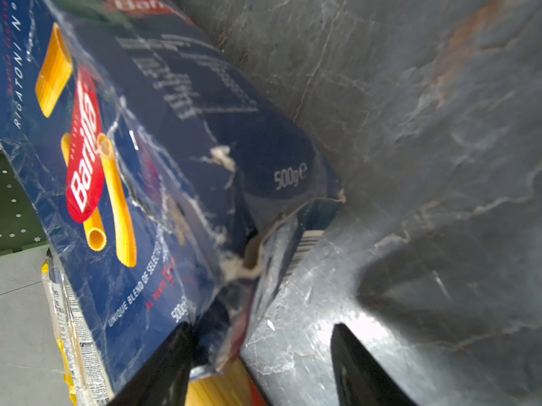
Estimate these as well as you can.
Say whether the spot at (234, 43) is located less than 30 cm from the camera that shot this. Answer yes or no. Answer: Yes.
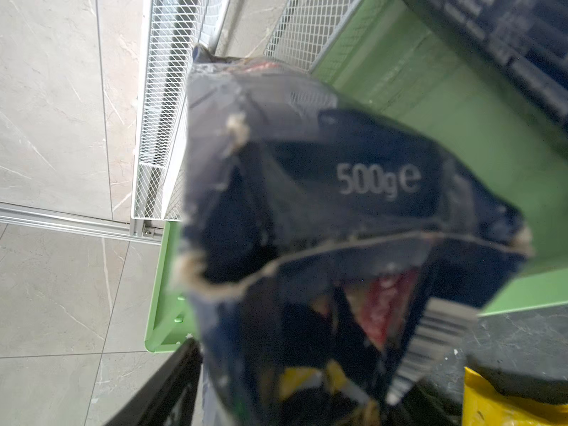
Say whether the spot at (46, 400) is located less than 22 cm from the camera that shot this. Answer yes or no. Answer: No.
